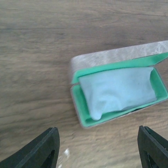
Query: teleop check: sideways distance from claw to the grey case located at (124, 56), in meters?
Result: right by 0.031 m
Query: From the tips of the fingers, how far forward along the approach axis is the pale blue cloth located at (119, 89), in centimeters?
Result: 12.8 cm
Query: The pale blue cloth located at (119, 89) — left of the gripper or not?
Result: no
